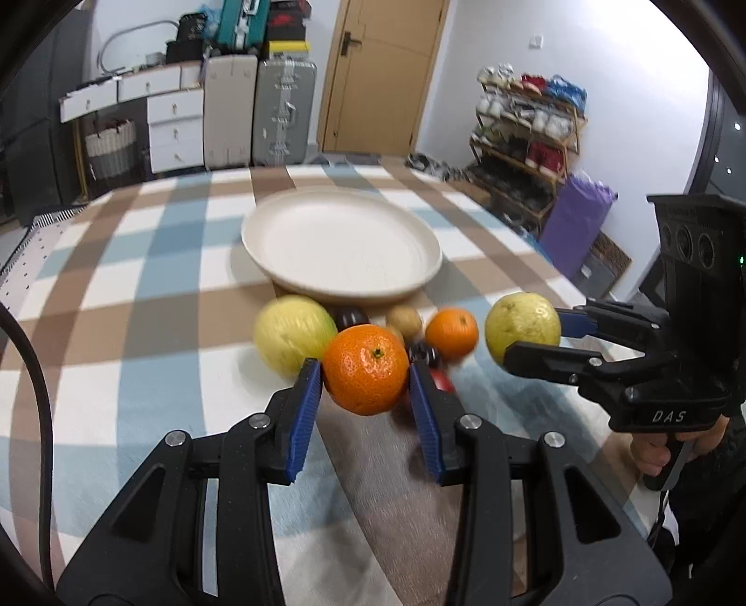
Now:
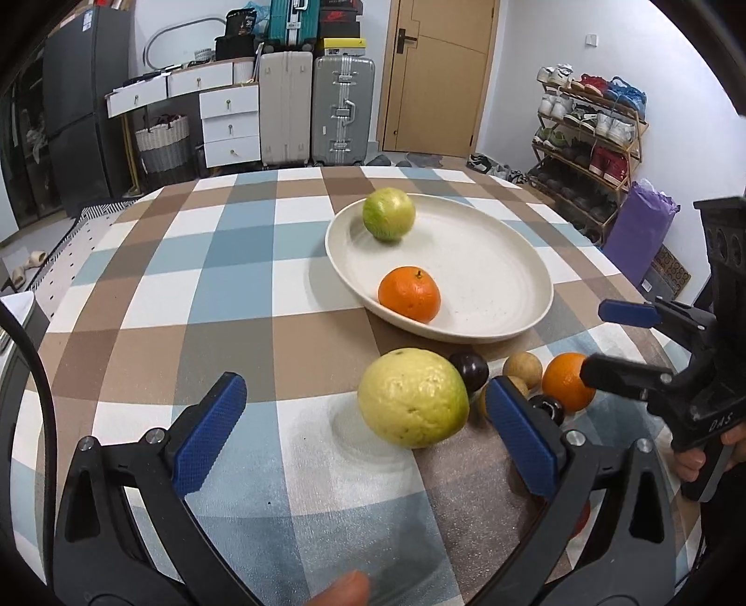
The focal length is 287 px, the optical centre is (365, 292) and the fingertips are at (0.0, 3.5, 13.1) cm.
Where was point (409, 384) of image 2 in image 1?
[284, 320]
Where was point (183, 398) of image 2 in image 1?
[129, 356]
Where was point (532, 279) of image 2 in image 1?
[425, 253]
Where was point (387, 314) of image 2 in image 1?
[287, 283]
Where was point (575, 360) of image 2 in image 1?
[456, 314]
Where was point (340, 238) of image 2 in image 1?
[255, 228]
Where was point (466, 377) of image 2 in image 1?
[344, 325]
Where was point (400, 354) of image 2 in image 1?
[282, 302]
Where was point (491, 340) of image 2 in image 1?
[377, 299]
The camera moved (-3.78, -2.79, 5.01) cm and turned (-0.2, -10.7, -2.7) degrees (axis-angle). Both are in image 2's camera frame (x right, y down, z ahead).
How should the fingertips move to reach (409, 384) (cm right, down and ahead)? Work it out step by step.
Match in image 1: (284, 320)
Lens distortion: small
With the camera's turn undone = (284, 320) rotated by (0.2, 10.7, 2.7) degrees = (338, 316)
Parallax in x = 338 - 409 = -71 px
Pixels from centre = 338 - 365 = -27 px
Depth = (focal length * move right - pixels from centre * move ahead) / parallax = (287 * (-3.78) - (-27) * 5.01) / (-71) = (-1084.86 - (-135.27)) / (-71) = -949.59 / (-71) = 13.4 cm
Right of the camera ≈ 2.1 cm
Down from the camera ≈ 4.4 cm
Offset = (right, down, depth) - fingertips = (2.1, 4.4, 13.4) - (0.0, 3.5, 13.1) = (2.1, 0.9, 0.3) cm
Between the fingers? maybe
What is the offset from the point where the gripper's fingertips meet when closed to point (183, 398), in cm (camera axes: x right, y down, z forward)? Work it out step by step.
Match in image 1: (129, 356)
Lens distortion: too large to triangulate
Estimated depth ≈ 15.3 cm
Right of the camera ≈ -12.0 cm
Down from the camera ≈ 7.0 cm
Offset = (right, down, depth) - fingertips = (-12.0, 7.0, 15.3) - (0.0, 3.5, 13.1) = (-12.0, 3.5, 2.2) cm
Between the fingers? no
